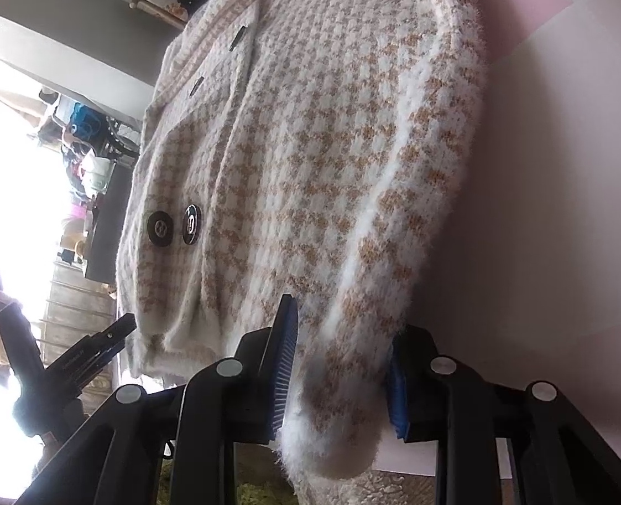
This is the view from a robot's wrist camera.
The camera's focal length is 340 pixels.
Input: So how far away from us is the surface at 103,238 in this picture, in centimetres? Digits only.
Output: 135.4
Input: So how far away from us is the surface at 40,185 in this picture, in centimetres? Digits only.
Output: 210.3
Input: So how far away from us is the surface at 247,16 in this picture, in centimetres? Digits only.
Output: 26.8
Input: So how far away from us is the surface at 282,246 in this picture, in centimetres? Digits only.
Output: 15.1
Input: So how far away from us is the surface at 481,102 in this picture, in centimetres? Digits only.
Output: 9.6
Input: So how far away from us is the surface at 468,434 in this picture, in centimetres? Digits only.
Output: 5.5
